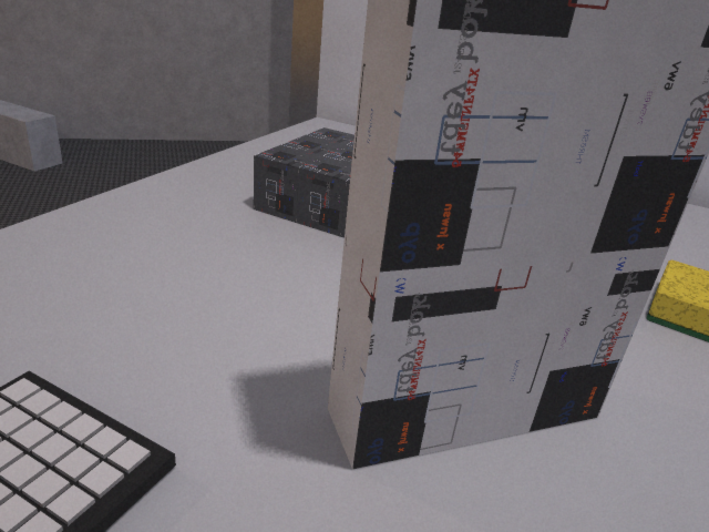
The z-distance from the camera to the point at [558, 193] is 0.288 m.
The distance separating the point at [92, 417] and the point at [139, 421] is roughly 0.030 m.
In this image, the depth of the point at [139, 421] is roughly 0.361 m.
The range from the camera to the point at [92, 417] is 0.342 m.
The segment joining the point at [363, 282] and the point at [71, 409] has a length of 0.201 m.
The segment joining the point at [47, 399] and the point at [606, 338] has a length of 0.359 m.
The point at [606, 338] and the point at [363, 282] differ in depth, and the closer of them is the point at [363, 282].
